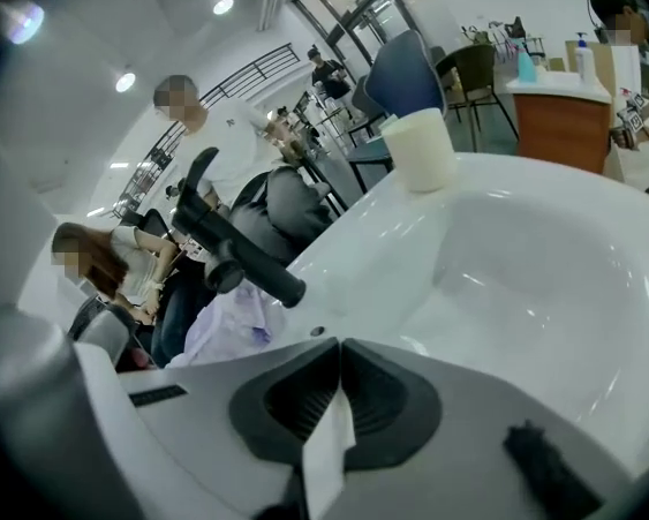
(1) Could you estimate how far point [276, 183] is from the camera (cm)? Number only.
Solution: 49.9
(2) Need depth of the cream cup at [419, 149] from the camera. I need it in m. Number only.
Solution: 0.164
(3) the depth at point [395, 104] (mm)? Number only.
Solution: 628
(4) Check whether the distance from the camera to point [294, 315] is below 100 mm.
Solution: No.
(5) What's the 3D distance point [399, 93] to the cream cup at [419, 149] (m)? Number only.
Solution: 0.795
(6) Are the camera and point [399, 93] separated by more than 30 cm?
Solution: Yes.
